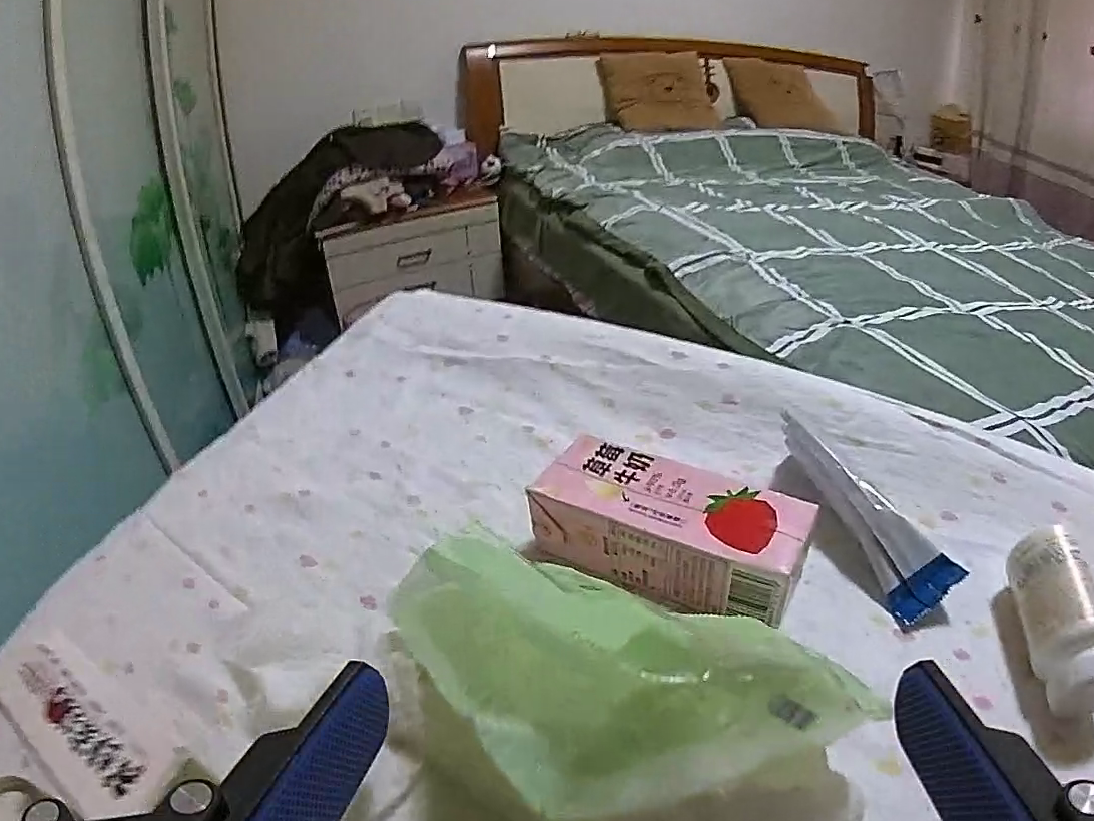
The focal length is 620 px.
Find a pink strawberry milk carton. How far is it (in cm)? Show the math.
Pixel: (676, 533)
Endpoints: (528, 488), (799, 574)
Size in pixels = √((799 - 528)² + (574 - 488)²) = 284 px
Real size ≈ 12.2 cm
Depth = focal length × real size / size in pixels = 620 × 12.2 / 284 = 26.6 cm
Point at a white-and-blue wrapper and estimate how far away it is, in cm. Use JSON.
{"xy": [867, 513], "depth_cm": 27.7}
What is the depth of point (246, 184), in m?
1.64
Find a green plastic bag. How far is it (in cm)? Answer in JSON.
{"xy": [606, 694], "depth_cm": 11.4}
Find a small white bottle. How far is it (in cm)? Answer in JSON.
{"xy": [1067, 613], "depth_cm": 21.3}
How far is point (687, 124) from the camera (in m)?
1.96
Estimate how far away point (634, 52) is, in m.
1.91
